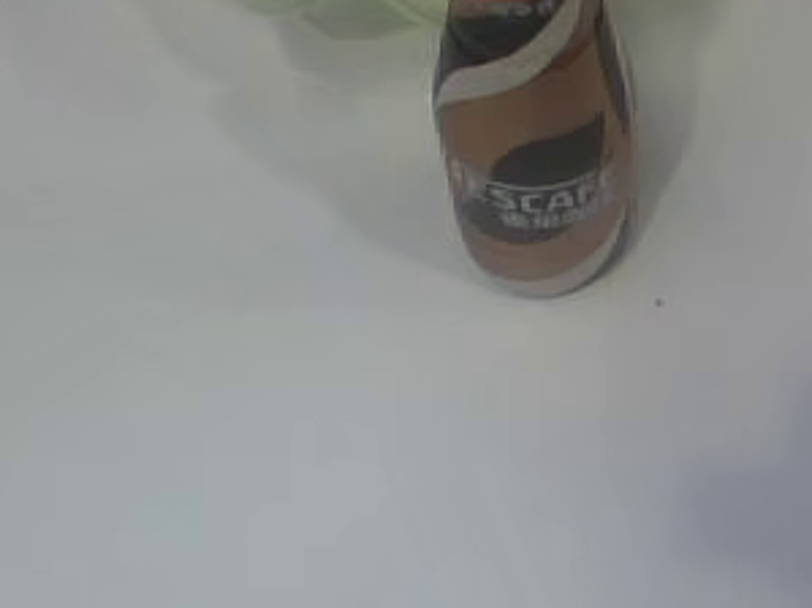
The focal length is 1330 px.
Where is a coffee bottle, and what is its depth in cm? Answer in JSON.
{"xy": [536, 115], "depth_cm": 34.4}
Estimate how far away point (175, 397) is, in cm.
41.9
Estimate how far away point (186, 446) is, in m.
0.412
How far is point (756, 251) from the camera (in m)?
0.429
